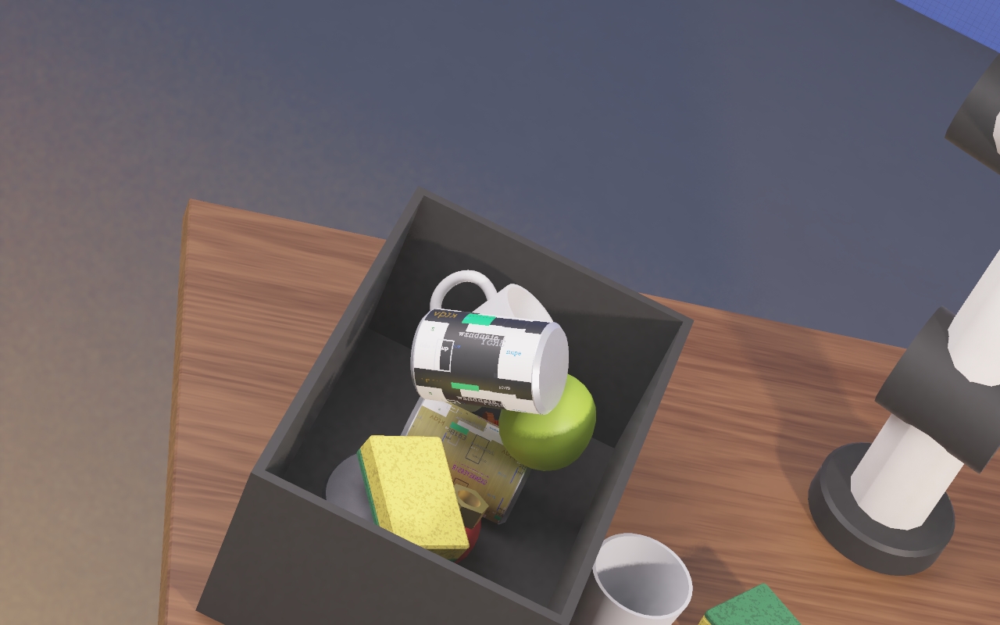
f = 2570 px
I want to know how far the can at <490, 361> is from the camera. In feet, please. The z-distance from the camera to the can at <490, 361> is 6.6 feet.
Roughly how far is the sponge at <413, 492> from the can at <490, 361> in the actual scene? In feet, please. The can at <490, 361> lies at a distance from the sponge at <413, 492> of about 0.4 feet.
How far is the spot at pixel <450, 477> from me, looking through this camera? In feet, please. In this image, the depth of the spot at pixel <450, 477> is roughly 6.7 feet.
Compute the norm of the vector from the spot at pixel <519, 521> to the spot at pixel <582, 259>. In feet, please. The real-world distance between the spot at pixel <519, 521> and the spot at pixel <582, 259> is approximately 5.1 feet.
